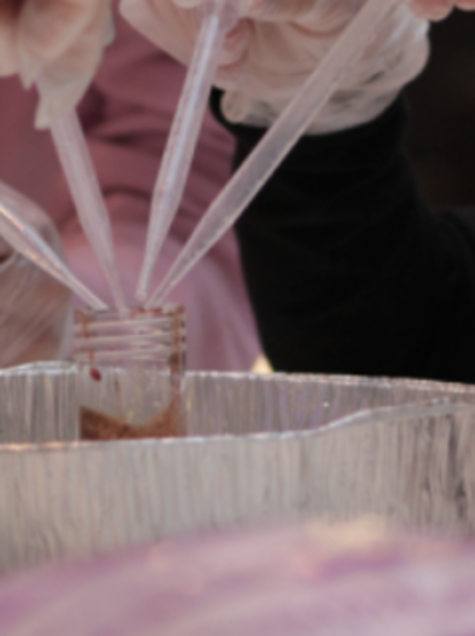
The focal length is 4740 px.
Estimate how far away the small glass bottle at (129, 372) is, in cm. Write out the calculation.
Edge pixels: (131, 310), (131, 438)
Actual span ≈ 3.5 cm
Apparent span = 438 − 310 = 128 px
Distance from the camera = focal length × actual span / apparent span = 4740 × 3.5 / 128 = 129.6 cm
